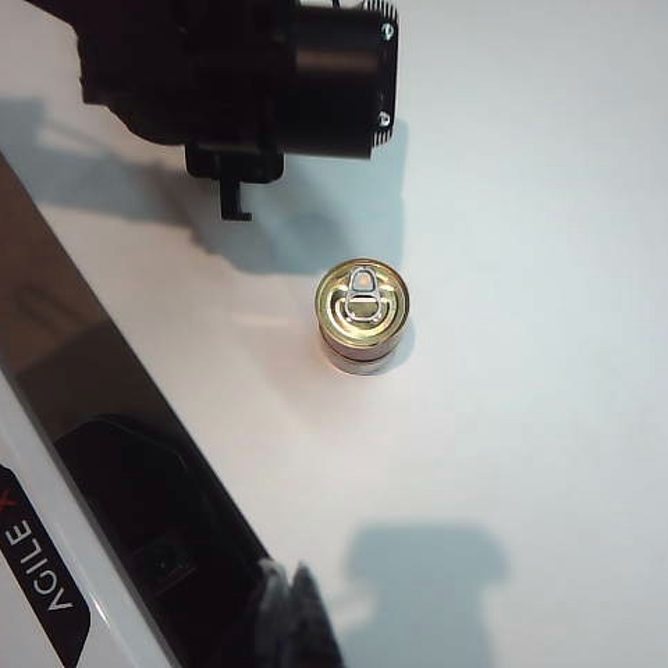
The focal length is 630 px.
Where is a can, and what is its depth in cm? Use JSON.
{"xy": [361, 295], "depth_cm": 36.0}
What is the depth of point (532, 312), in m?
0.44
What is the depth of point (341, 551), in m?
0.39
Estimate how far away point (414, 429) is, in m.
0.41
